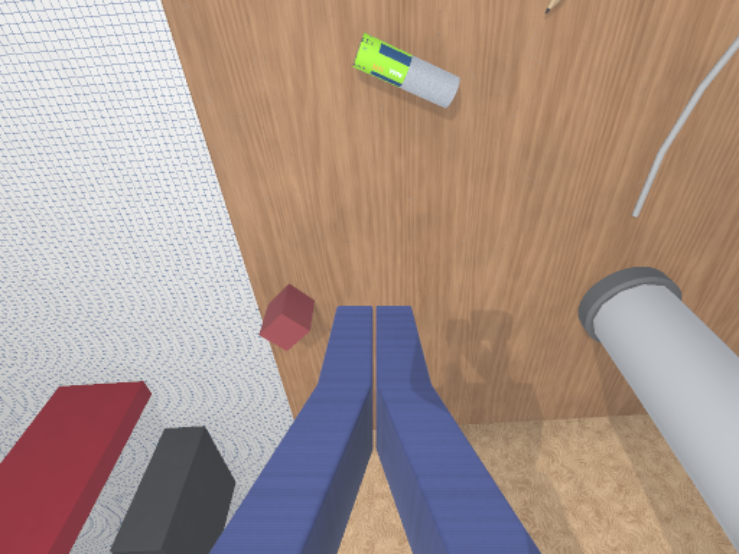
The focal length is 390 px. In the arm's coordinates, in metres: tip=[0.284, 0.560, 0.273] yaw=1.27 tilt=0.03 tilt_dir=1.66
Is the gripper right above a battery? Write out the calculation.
Battery: pixel (406, 71)
Going straight down, the gripper lands at: (365, 106)
Error right in the picture ≈ 0.026 m
Error up in the picture ≈ 0.026 m
Picture right, in the arm's axes = (cos(yaw), sin(yaw)) = (cos(1.27), sin(1.27)) = (0.296, 0.955)
Picture up, in the arm's axes = (-sin(yaw), cos(yaw)) = (-0.955, 0.296)
Move = error right * picture right + error up * picture up = 0.026 * (0.296, 0.955) + 0.026 * (-0.955, 0.296) = (-0.017, 0.033) m
Goal = tip + move = (0.284, 0.560) + (-0.017, 0.033) = (0.267, 0.593) m
Distance to move = sqrt((-0.017)^2 + 0.033^2) = 0.037 m
Lined up (within 0.02 m)? 0.037 >= 0.02, so no
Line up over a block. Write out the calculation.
Block: pixel (287, 318)
Going straight down, the gripper lands at: (365, 106)
Error right in the picture ≈ -0.071 m
Error up in the picture ≈ -0.166 m
Picture right, in the arm's axes = (cos(yaw), sin(yaw)) = (cos(1.27), sin(1.27)) = (0.296, 0.955)
Picture up, in the arm's axes = (-sin(yaw), cos(yaw)) = (-0.955, 0.296)
Move = error right * picture right + error up * picture up = -0.071 * (0.296, 0.955) + (-0.166) * (-0.955, 0.296) = (0.138, -0.117) m
Goal = tip + move = (0.284, 0.560) + (0.138, -0.117) = (0.422, 0.443) m
Distance to move = sqrt(0.138^2 + (-0.117)^2) = 0.181 m
Lined up to begin with (within 0.02 m)? 0.181 >= 0.02, so no
